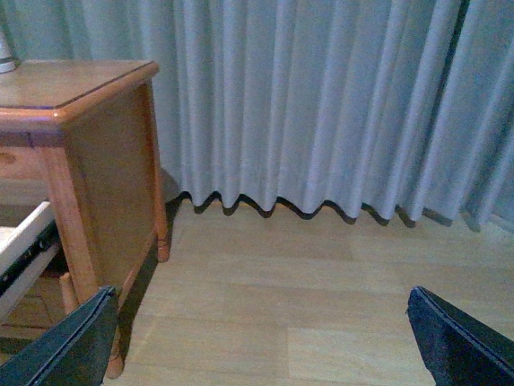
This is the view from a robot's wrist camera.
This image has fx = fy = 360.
1. Tell me the distance from the camera to the nightstand at (x=80, y=100). [cm]
Around 45.7 cm
2. sideways offset the nightstand at (x=80, y=100) vs gripper
[cm]
20.4 cm to the left
